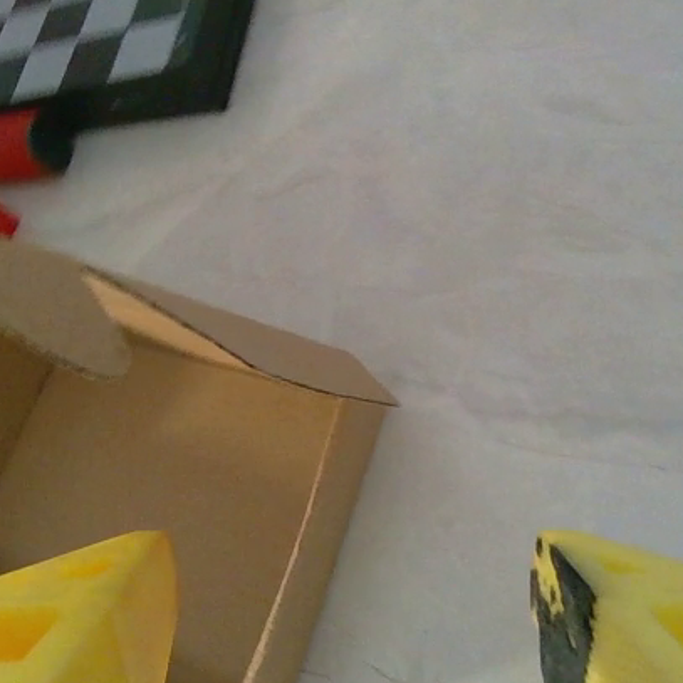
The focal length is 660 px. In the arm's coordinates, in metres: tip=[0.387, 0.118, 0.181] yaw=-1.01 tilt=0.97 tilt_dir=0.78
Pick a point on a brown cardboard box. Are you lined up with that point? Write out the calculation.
Brown cardboard box: pixel (208, 425)
Where the gripper would land if lowered vertically: (498, 620)
Offset right in the image ~ -0.124 m
Offset up in the image ~ 0.086 m
Image right, in the arm's axes = (cos(yaw), sin(yaw)) = (cos(-1.01), sin(-1.01)) = (0.532, -0.847)
Image up, in the arm's axes = (-sin(yaw), cos(yaw)) = (0.847, 0.532)
Move = offset right * image right + offset up * image up = -0.124 * (0.532, -0.847) + 0.086 * (0.847, 0.532) = (0.007, 0.151) m
Goal = tip + move = (0.387, 0.118) + (0.007, 0.151) = (0.394, 0.269) m
Distance to move = sqrt(0.007**2 + 0.151**2) = 0.151 m
Lined up (within 0.02 m)? 0.151 >= 0.02, so no
